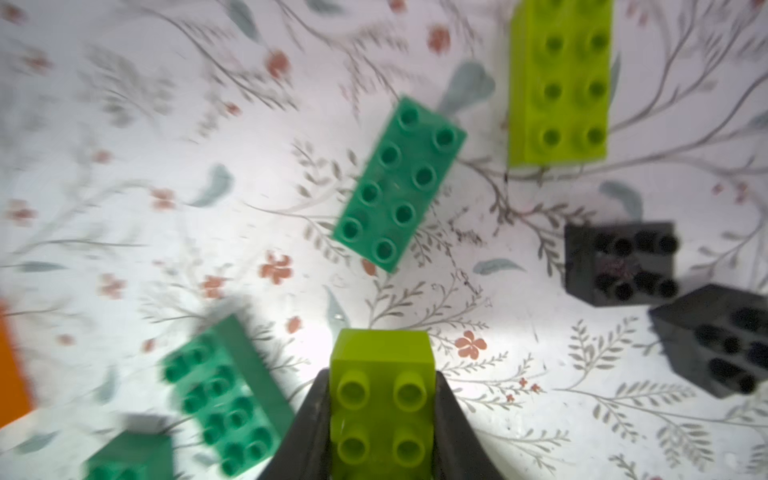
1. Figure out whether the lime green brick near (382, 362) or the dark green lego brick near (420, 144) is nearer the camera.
The lime green brick.
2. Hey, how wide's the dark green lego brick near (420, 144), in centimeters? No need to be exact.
~3cm.
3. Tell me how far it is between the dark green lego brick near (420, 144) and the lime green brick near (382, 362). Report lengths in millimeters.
~79mm.
